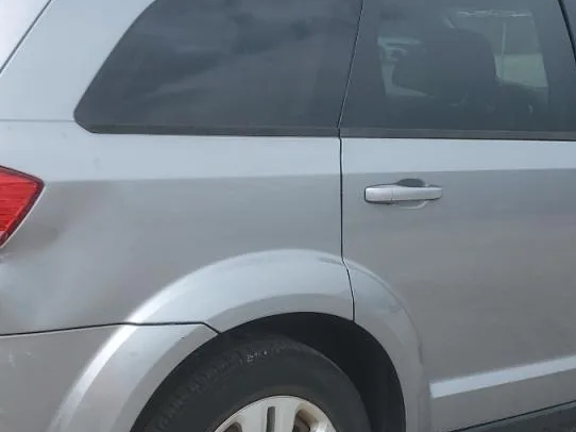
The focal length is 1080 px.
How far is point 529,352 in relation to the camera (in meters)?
3.31

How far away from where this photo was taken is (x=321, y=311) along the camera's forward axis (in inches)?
108

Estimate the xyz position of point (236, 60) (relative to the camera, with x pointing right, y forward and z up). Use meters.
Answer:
(-0.13, 2.74, 0.39)

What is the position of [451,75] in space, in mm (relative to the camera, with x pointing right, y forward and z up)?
(476, 3152, 410)

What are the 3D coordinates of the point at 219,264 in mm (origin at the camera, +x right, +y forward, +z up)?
(-164, 2574, -116)

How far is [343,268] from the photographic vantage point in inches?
110

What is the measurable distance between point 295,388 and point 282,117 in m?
0.69

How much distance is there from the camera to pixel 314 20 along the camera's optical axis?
289 cm

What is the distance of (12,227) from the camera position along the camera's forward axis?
2296mm

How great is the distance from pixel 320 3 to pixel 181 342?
3.35ft

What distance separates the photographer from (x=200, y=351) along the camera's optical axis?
2611 millimetres

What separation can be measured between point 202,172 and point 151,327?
1.27 feet

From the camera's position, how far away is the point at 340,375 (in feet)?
9.33

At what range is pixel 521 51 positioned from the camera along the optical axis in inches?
132

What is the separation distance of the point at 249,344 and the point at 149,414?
0.30m

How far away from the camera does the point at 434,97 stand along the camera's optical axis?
3.09m
